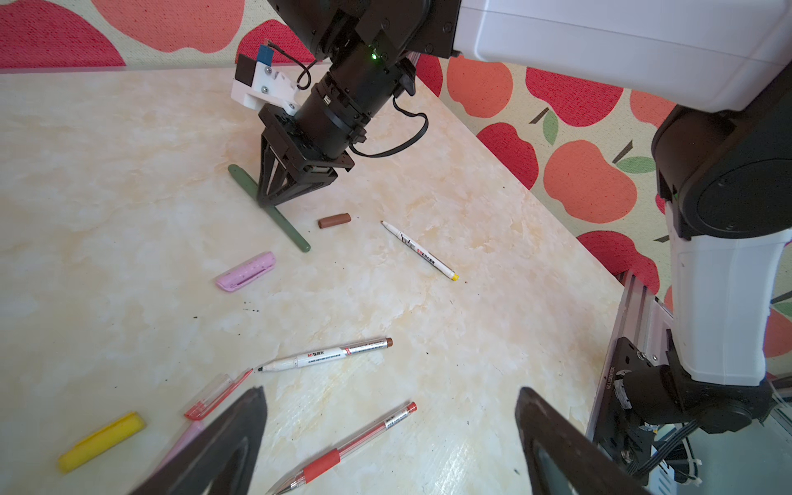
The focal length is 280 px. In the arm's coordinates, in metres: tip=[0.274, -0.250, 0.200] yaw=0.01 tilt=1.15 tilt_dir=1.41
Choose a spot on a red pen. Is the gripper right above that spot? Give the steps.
Red pen: pixel (309, 473)
Going straight down, the gripper lands at: (308, 443)
Error right in the picture ≈ 0.003 m
Error up in the picture ≈ -0.019 m
Picture right, in the arm's axes = (cos(yaw), sin(yaw)) = (cos(0.01), sin(0.01)) = (1.000, 0.010)
Picture up, in the arm's axes = (-sin(yaw), cos(yaw)) = (-0.010, 1.000)
Move = error right · picture right + error up · picture up = 0.003 · (1.000, 0.010) + (-0.019) · (-0.010, 1.000) = (0.003, -0.019) m
Goal = tip + move = (0.274, -0.250) + (0.003, -0.019) = (0.277, -0.269) m
Distance to move = √(0.003² + (-0.019)²) = 0.019 m
Lined up (within 0.02 m)? 0.019 < 0.02, so yes
